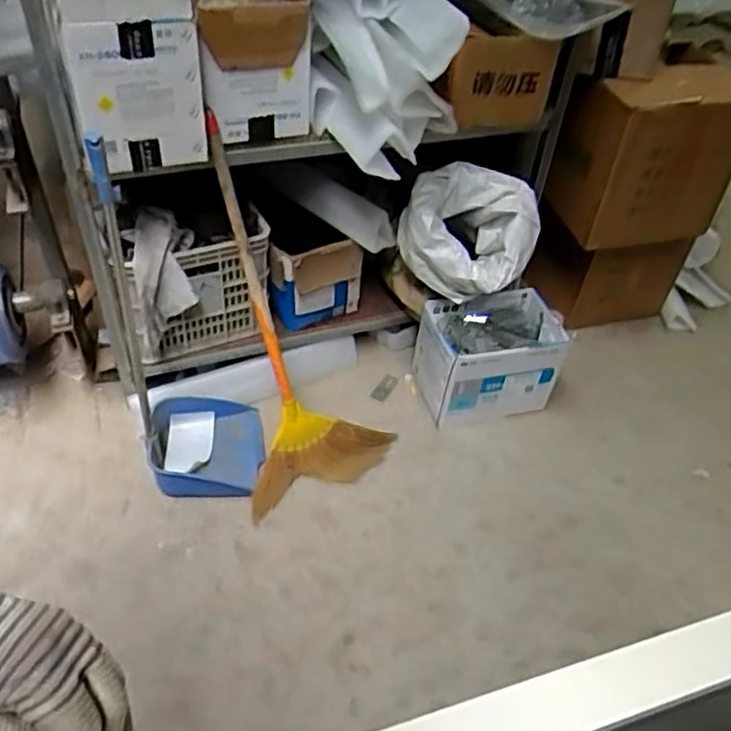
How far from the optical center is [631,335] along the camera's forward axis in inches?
84.74

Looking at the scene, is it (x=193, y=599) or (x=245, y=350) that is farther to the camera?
(x=245, y=350)

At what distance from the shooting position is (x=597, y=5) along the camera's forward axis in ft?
4.80

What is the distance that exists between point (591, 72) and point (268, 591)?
1440mm

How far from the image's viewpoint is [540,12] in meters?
1.47

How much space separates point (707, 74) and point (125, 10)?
1411mm

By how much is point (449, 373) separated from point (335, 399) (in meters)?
0.34

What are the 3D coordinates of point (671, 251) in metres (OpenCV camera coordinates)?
(0.914, -0.340, 1.996)

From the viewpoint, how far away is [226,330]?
167.5 centimetres

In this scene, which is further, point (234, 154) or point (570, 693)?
point (234, 154)

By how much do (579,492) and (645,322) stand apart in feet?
2.70

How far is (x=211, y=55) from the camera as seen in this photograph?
3.884 feet

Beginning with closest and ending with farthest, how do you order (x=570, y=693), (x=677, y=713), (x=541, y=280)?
(x=570, y=693), (x=677, y=713), (x=541, y=280)

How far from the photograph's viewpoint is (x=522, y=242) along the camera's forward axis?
159.8 cm

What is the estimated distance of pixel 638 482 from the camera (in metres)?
1.65

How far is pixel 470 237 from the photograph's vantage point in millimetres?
1922

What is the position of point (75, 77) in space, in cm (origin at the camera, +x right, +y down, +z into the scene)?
(-46.6, -46.3, 107.3)

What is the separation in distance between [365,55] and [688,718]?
131.6cm

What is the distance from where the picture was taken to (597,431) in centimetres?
177.0

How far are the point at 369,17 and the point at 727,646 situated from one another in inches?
50.82

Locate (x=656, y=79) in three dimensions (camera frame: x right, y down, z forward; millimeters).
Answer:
(722, -709, 1657)

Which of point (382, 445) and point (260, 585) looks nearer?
point (260, 585)

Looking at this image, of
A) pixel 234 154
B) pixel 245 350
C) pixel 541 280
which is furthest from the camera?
pixel 541 280
